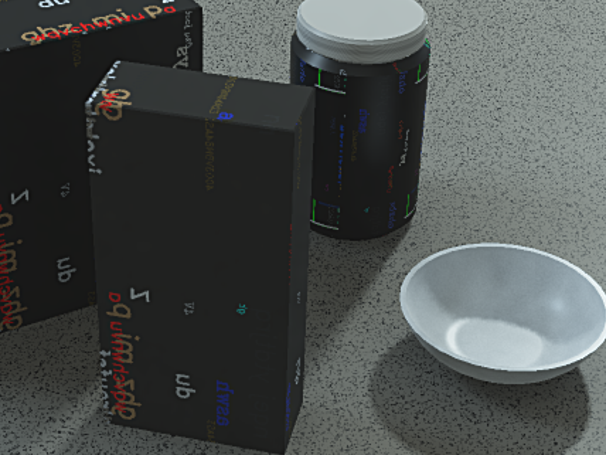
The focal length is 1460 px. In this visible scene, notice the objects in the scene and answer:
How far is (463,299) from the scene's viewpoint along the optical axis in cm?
82.3

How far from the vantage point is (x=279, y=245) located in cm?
65.5

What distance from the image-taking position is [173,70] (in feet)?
2.173

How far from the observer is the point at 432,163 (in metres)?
0.959

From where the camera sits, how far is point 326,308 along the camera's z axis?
2.709ft

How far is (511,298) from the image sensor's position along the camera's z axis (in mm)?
826

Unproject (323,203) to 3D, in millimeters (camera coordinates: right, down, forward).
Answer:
(12, -14, 866)

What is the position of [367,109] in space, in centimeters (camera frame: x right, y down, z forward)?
(3.6, -6.6, 82.5)

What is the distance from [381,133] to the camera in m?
0.836

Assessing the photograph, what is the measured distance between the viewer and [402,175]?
862 millimetres

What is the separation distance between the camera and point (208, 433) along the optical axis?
0.727 meters
